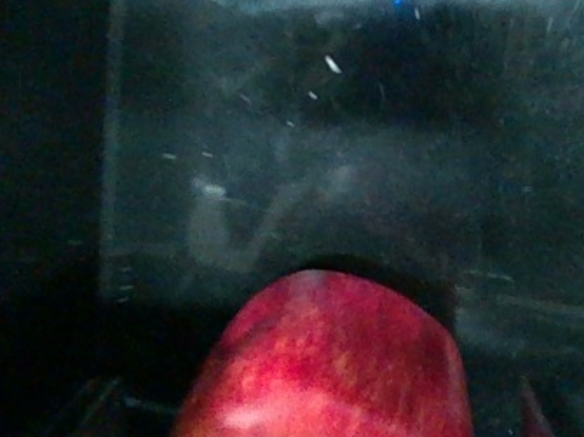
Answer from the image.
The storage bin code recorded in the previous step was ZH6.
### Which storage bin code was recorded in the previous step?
ZH6

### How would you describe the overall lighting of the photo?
Dim and dark

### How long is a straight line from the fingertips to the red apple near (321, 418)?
The fingertips are 30 millimetres from the red apple near (321, 418).

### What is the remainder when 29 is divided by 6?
The remainder when 29 is divided by 6 is 5.

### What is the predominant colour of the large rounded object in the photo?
Red

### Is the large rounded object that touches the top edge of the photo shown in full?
No; it touches the bottom edge, which cuts it off.

